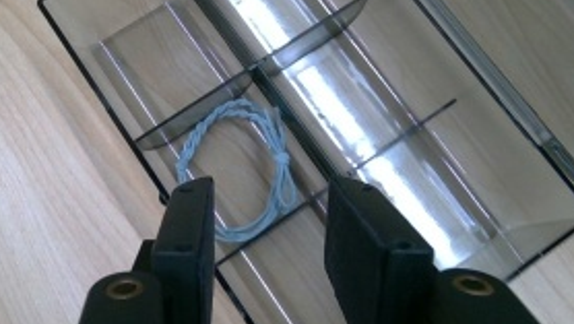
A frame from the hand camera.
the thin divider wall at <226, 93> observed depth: 8 inches.
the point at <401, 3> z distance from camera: 9 inches.
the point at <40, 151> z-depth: 8 inches.
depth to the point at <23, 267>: 7 inches.
